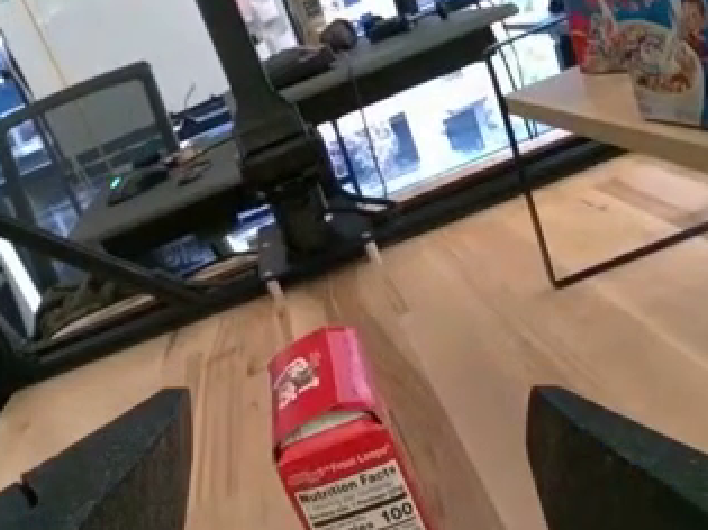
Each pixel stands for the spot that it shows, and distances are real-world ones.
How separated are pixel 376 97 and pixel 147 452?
1.11m

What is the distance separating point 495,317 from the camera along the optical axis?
0.54 metres

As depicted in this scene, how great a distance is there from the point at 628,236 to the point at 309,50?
32.26 inches

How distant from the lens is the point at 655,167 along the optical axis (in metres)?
0.71

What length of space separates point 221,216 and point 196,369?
1.737ft

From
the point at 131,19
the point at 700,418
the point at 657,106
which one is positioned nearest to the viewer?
the point at 657,106

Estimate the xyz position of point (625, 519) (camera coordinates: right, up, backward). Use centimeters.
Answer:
(2.9, -2.8, -8.0)

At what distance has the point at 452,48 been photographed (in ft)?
3.77

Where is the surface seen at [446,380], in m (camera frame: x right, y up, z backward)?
(0.060, -0.077, -0.485)

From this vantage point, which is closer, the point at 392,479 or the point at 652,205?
the point at 392,479

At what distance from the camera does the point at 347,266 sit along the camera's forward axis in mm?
761

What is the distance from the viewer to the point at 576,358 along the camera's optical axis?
1.497ft

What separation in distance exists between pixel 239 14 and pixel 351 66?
0.47 metres

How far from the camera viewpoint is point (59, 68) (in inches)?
131.56

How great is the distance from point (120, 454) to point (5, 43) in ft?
12.31

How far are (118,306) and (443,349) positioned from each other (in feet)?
1.57

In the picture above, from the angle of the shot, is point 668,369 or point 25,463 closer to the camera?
point 668,369

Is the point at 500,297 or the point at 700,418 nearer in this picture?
the point at 700,418

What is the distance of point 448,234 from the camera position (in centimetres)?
74.3

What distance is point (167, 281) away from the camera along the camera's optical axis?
76.0 cm

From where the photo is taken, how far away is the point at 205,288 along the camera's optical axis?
0.78 meters

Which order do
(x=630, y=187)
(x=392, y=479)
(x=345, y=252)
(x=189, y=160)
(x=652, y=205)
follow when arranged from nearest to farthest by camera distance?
(x=392, y=479)
(x=652, y=205)
(x=630, y=187)
(x=345, y=252)
(x=189, y=160)

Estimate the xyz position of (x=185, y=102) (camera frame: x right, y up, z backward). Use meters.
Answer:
(-0.806, 0.774, -3.447)
